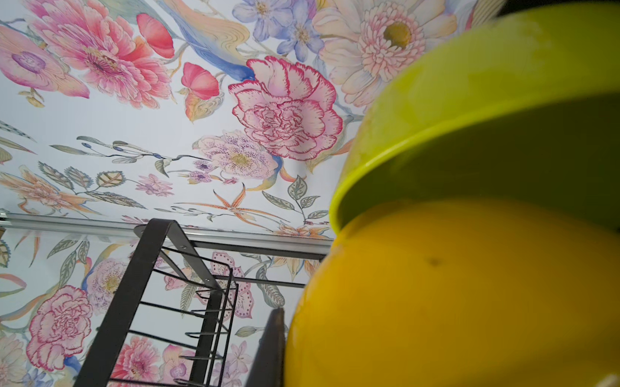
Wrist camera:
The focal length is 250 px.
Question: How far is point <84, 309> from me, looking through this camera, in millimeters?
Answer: Looks like 589 mm.

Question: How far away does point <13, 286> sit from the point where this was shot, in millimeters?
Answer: I'd estimate 588 mm.

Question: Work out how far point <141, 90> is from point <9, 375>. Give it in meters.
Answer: Estimated: 0.738 m.

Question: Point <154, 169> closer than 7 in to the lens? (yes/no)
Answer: No

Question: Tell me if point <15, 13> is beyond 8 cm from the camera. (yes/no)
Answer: Yes

